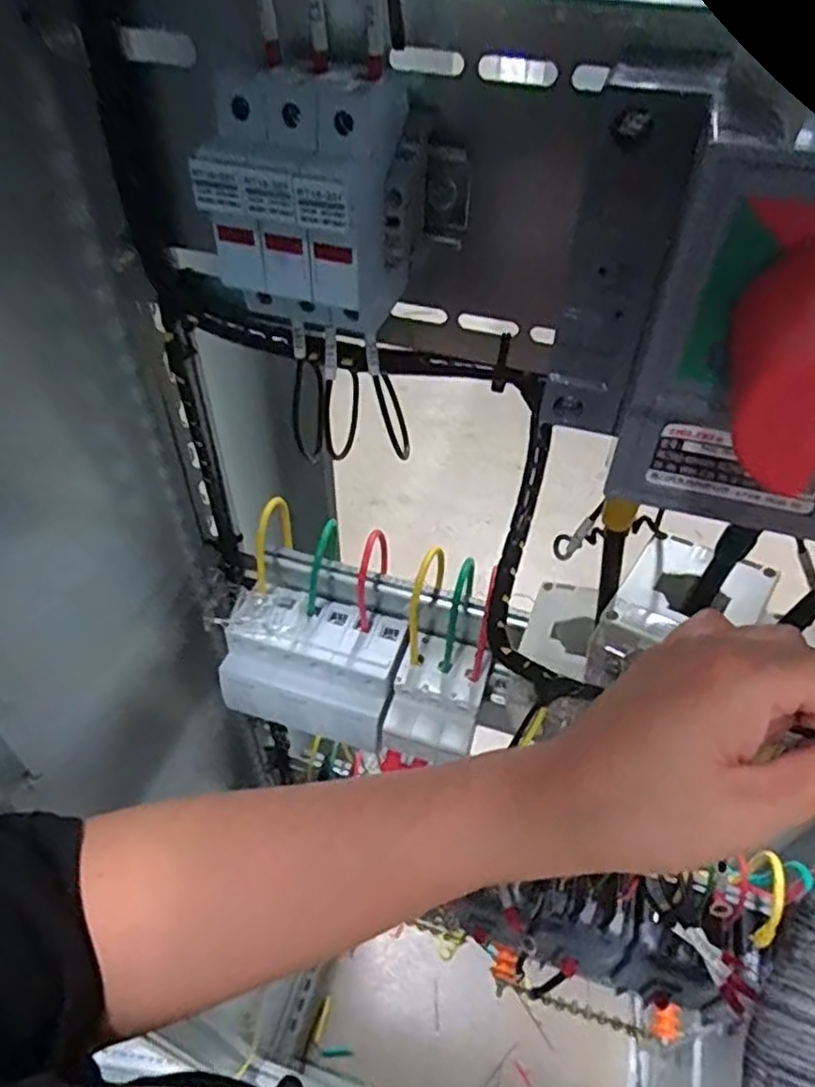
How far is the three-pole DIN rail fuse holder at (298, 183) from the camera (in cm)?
23.8
